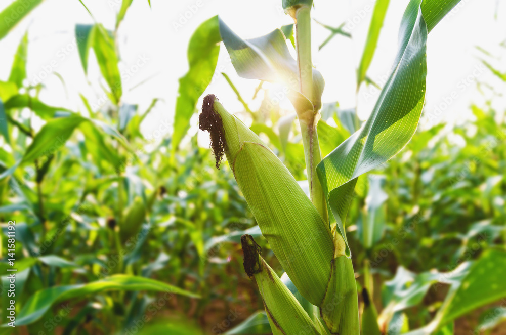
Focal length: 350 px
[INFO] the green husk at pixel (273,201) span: 24.2 centimetres.
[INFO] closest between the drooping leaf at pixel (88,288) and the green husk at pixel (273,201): The green husk.
